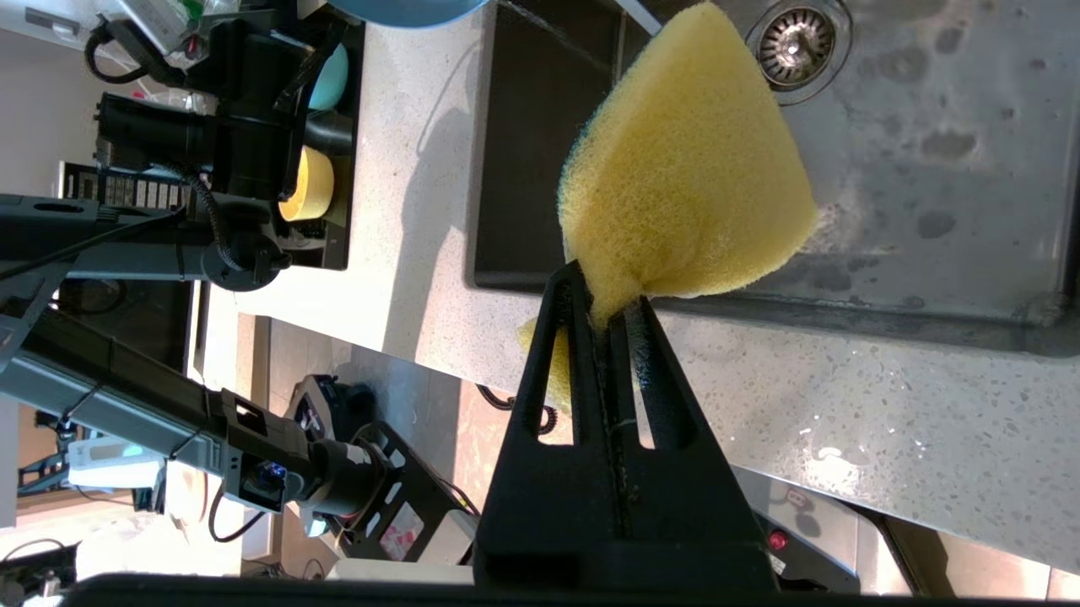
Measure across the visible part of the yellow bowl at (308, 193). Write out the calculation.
True size ≈ 11.1 cm
Edge pixels: (297, 220), (325, 155)
Apparent size = √((325 - 297)² + (220 - 155)²) = 71 px
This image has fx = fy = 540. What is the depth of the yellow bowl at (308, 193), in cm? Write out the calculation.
Distance = focal length × true size / apparent size = 540 × 11.1 / 71 = 84.4 cm
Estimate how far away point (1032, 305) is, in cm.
43.8
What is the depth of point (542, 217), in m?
0.658
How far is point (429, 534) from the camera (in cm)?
64.7
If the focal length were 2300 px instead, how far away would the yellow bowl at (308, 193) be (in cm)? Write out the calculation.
Distance = focal length × true size / apparent size = 2300 × 11.1 / 71 = 359.6 cm
